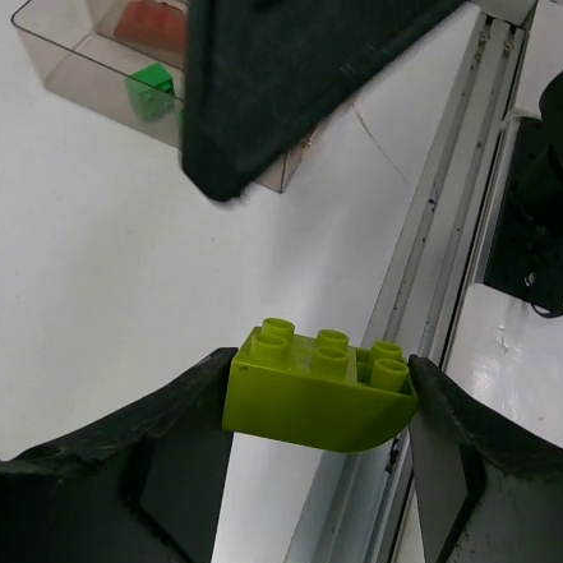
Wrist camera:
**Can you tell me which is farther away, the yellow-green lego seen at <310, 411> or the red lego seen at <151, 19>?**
The red lego.

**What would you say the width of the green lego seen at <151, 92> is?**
1.5 inches.

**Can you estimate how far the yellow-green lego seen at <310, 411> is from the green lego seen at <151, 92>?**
13.5 inches.

